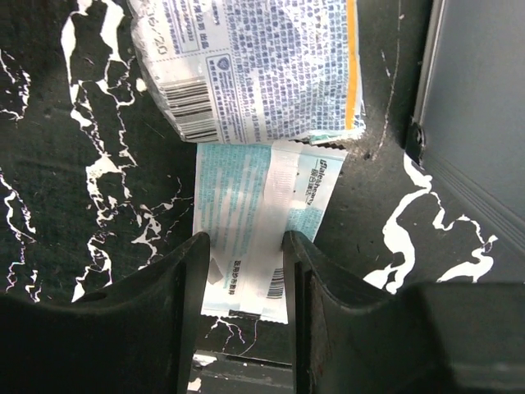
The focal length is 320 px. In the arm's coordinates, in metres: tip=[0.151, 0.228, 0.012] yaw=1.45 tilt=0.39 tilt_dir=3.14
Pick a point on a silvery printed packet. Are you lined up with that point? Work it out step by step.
Silvery printed packet: at (257, 192)
Going straight down, the gripper lands at: (245, 236)
Offset right in the image: about 0.006 m
Offset up in the image: about 0.024 m
Image right, in the arm's axes = (cos(yaw), sin(yaw)) = (cos(1.45), sin(1.45)) = (0.121, 0.993)
Image up, in the arm's axes = (-sin(yaw), cos(yaw)) = (-0.993, 0.121)
Move = offset right * image right + offset up * image up = 0.006 * (0.121, 0.993) + 0.024 * (-0.993, 0.121) = (-0.023, 0.009) m
New position = tip + move = (0.151, 0.228) + (-0.023, 0.009) = (0.128, 0.237) m
Distance to move = sqrt((-0.023)^2 + 0.009^2) = 0.025 m
Lined up (within 0.02 m)? 0.025 >= 0.02, so no
